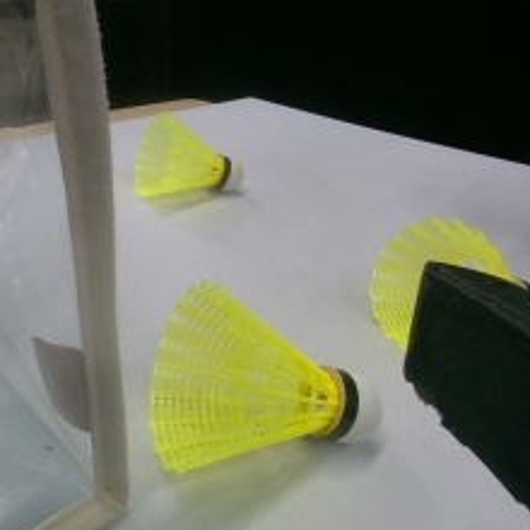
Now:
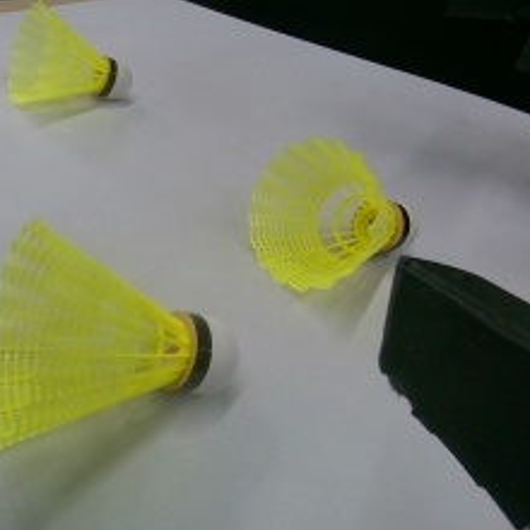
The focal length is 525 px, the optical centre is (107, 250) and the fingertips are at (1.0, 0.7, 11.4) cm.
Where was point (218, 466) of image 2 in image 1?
[372, 509]
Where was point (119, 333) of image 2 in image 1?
[274, 381]
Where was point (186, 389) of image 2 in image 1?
[334, 436]
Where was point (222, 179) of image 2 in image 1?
[339, 260]
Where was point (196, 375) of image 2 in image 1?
[345, 423]
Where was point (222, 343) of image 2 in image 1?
[368, 394]
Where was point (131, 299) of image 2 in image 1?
[286, 350]
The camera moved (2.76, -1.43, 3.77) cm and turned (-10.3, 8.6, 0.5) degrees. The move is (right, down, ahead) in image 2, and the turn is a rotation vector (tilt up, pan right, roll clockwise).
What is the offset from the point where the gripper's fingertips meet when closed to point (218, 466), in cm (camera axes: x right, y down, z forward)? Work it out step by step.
Match in image 1: (372, 509)
Lens distortion: small
Without the rotation = (372, 509) rotated by (10.3, -8.6, -0.5) degrees = (268, 387)
Shift in y = 387 - 466 = -79 px
Pixels from centre = 387 - 250 = 137 px
Depth = (focal length * move down - pixels from centre * move ahead) / shift = (525 * (-1.43) - 137 * 3.77) / (-79) = (-750.75 - 516.49) / (-79) = -1267.24 / (-79) = 16.0 cm
Right of the camera = (x - centre x) * depth / focal length = (218 - 107) * 16.0 / 525 = 3.4 cm
Down from the camera = (y - centre y) * depth / focal length = (466 - 250) * 16.0 / 525 = 6.6 cm
Offset = (right, down, depth) - fingertips = (3.4, 6.6, 16.0) - (1.0, 0.7, 11.4) = (2.4, 5.9, 4.6) cm
Would closing now pinch that exact spot? no
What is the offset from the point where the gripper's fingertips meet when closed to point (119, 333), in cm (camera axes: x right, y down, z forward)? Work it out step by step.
Match in image 1: (274, 381)
Lens distortion: small
Without the rotation = (274, 381) rotated by (10.3, -8.6, -0.5) degrees = (188, 280)
Shift in x = 188 - 119 = 69 px
Pixels from centre = 188 - 107 = 81 px
Depth = (focal length * move right - pixels from centre * move ahead) / shift = (525 * 2.76 - 81 * 3.77) / 69 = (1449 - 305.37) / 69 = 1143.63 / 69 = 16.6 cm
Right of the camera = (x - centre x) * depth / focal length = (119 - 107) * 16.6 / 525 = 0.4 cm
Down from the camera = (y - centre y) * depth / focal length = (333 - 250) * 16.6 / 525 = 2.6 cm
Offset = (right, down, depth) - fingertips = (0.4, 2.6, 16.6) - (1.0, 0.7, 11.4) = (-0.6, 1.9, 5.2) cm
Would closing now pinch that exact spot? no
